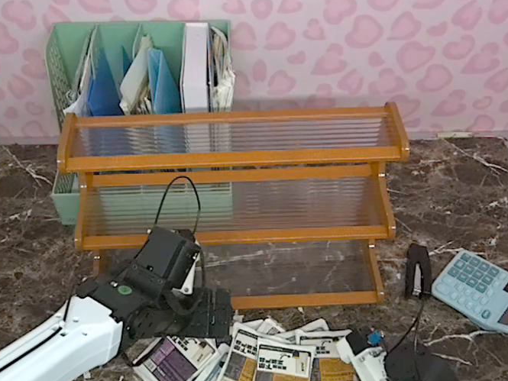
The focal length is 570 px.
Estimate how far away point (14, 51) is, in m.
1.105
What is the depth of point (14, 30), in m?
1.066
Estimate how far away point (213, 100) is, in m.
0.963
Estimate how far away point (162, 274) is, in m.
0.668
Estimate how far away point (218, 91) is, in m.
0.949
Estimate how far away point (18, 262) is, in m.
1.048
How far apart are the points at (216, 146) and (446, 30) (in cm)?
49.0
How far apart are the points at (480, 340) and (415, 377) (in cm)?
37.4
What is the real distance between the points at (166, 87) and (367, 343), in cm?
52.2
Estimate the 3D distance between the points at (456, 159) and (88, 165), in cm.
78.8
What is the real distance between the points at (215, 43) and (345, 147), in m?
0.355
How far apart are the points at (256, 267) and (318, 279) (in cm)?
11.3
